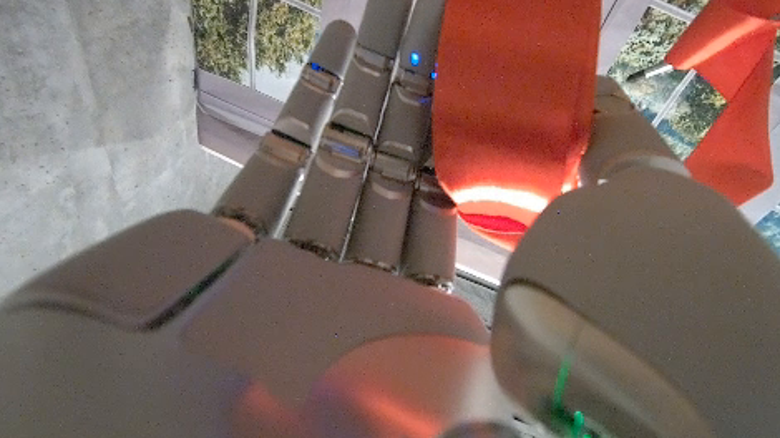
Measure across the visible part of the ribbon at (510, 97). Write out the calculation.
Actual span ≈ 4.1 cm
Edges: (434, 91), (593, 104)
Span in pixels = √((593 - 434)² + (104 - 91)²) = 160 px
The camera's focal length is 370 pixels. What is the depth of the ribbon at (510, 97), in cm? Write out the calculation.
Depth = focal length × actual span / span in pixels = 370 × 4.1 / 160 = 9.5 cm
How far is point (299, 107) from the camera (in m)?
0.113
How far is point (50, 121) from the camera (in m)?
0.595
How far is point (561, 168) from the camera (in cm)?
9.3
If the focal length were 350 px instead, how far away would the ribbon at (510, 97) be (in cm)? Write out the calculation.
Depth = focal length × actual span / span in pixels = 350 × 4.1 / 160 = 9.0 cm
